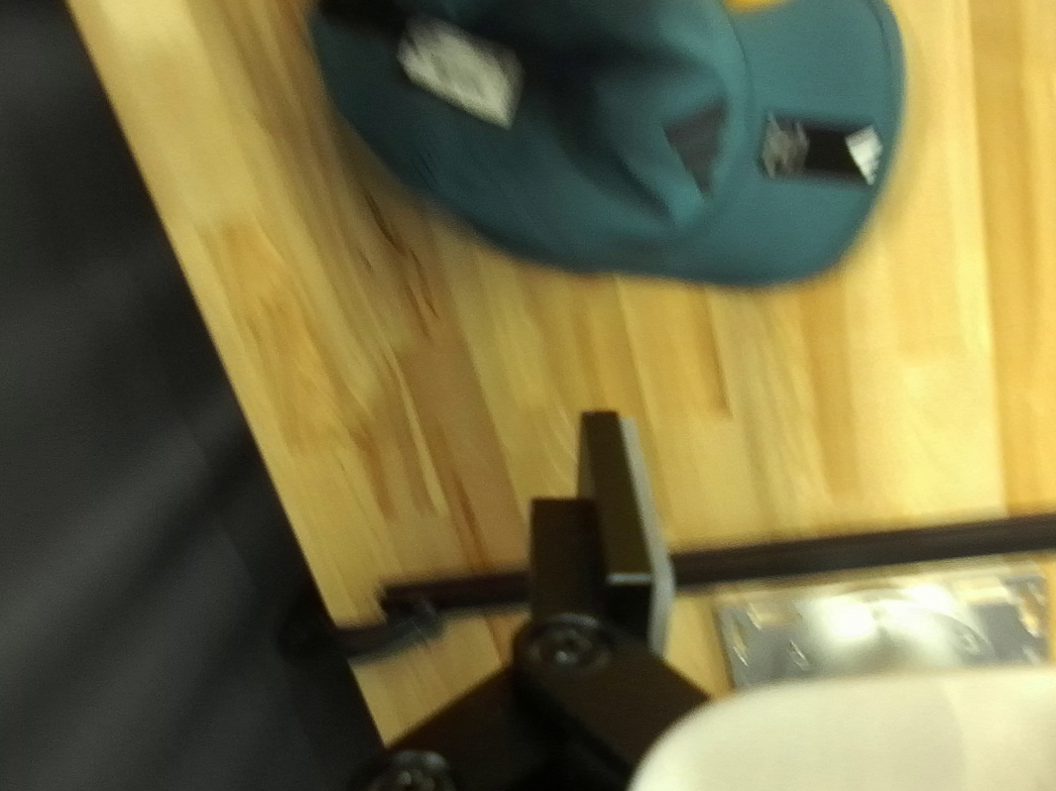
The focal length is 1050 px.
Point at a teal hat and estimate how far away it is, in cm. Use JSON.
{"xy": [649, 132], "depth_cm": 47.1}
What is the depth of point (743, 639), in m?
0.65
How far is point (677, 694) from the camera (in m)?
0.10
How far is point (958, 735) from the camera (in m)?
0.07
